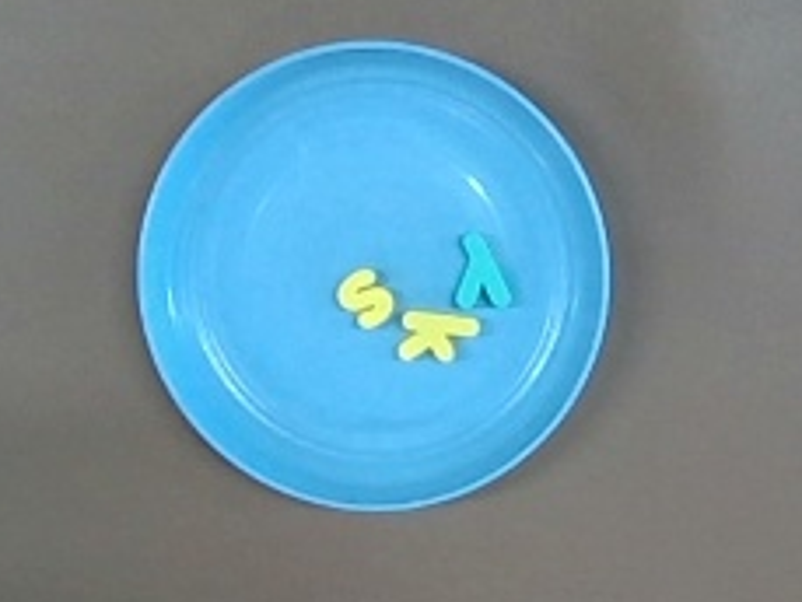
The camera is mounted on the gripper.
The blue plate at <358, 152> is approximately 19.7 cm in width.
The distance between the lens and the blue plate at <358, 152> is 58.1 cm.
